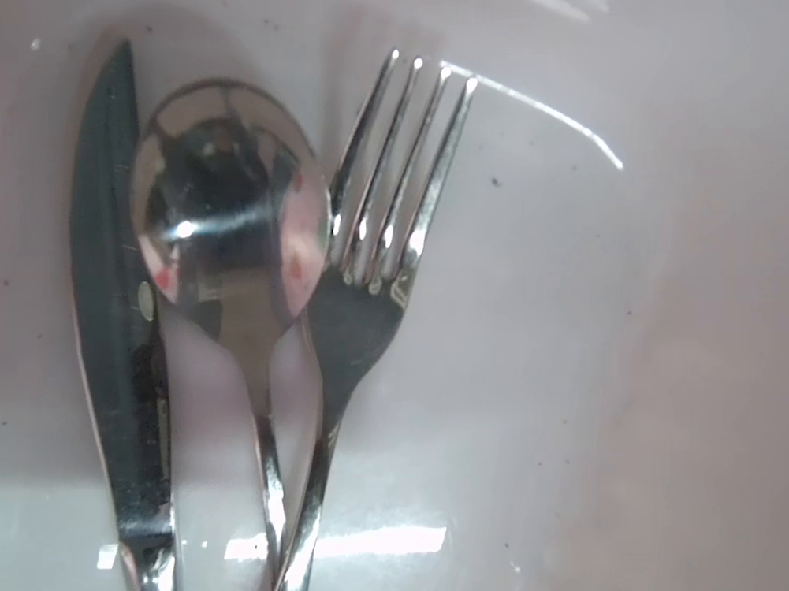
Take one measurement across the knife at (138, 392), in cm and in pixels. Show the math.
Physical size ≈ 1.5 cm
Edge pixels: (89, 398), (167, 390)
Size in the image = √((167 - 89)² + (398 - 390)²) = 78 px
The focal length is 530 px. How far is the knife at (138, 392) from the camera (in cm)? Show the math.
Distance from the camera = focal length × physical size / size in the image = 530 × 1.5 / 78 = 10.2 cm
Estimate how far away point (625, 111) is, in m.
0.11
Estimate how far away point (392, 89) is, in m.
0.10
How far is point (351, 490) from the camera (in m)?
0.13
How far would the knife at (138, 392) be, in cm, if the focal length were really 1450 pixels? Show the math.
Distance from the camera = focal length × physical size / size in the image = 1450 × 1.5 / 78 = 27.9 cm
